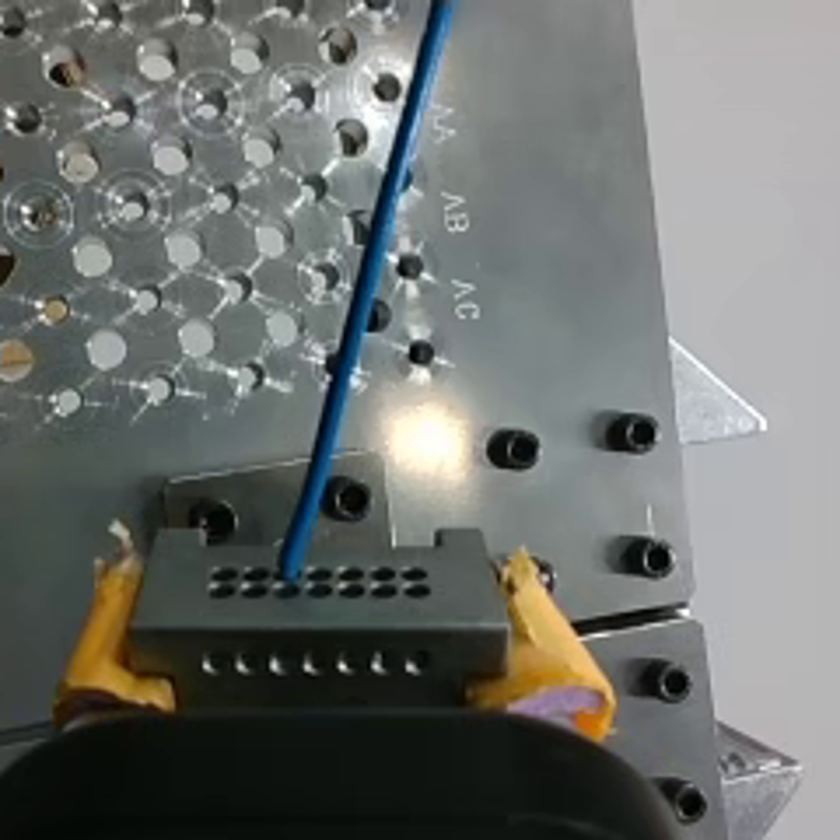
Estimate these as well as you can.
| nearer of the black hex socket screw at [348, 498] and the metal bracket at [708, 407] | The black hex socket screw |
